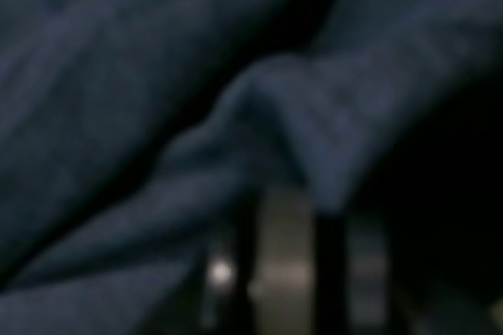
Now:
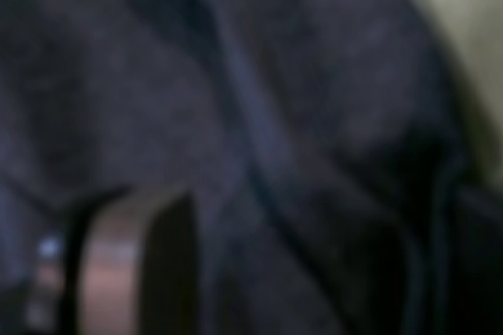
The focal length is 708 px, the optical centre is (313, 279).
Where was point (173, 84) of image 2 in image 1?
out of view
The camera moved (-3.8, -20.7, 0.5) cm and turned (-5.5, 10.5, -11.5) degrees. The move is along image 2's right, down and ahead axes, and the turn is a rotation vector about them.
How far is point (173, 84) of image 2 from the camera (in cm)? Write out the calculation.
Same point in image 1: out of view, so can't triangulate
Estimated depth ≈ 12.6 cm
